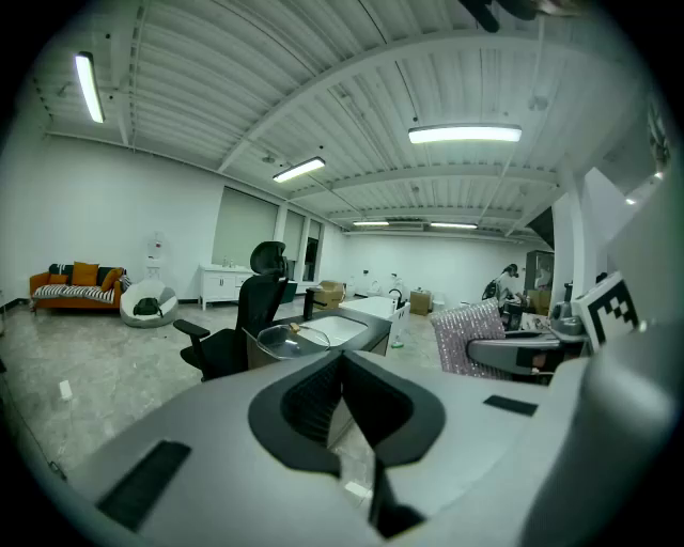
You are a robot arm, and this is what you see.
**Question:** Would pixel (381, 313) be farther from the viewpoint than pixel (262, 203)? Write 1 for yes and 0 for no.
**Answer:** 0

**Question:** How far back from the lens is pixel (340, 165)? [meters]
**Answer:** about 2.60 metres

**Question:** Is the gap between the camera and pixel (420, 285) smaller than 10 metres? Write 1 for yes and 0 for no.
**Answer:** 1

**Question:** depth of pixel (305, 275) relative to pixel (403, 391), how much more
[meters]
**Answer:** about 5.16 metres

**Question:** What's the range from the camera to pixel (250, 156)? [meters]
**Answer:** about 2.36 metres

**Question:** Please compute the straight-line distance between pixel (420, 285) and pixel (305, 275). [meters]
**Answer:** about 3.72 metres

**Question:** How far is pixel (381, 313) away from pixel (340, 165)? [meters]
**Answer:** about 2.59 metres

